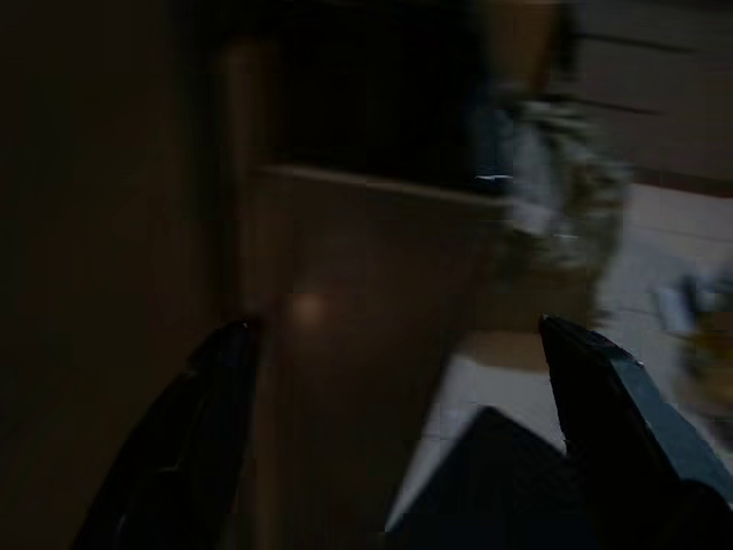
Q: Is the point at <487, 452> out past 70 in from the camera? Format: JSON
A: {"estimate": false}
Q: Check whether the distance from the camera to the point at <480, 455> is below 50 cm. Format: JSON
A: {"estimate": false}
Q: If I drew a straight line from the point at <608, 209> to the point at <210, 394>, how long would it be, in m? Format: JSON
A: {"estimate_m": 1.047}
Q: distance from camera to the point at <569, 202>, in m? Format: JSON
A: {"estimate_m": 0.956}
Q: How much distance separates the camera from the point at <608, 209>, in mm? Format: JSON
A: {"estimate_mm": 966}
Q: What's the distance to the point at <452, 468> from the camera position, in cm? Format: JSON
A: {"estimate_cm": 90.2}
